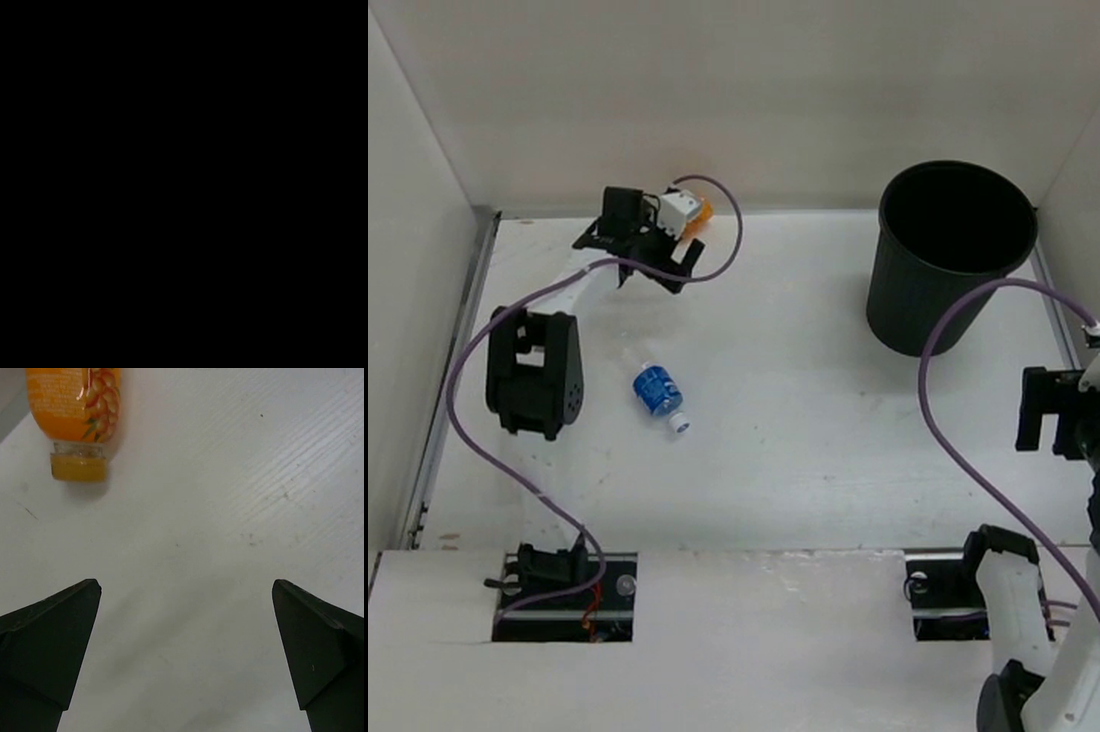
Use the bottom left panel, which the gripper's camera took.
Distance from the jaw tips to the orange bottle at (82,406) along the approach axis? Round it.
12 cm
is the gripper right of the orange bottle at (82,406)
yes
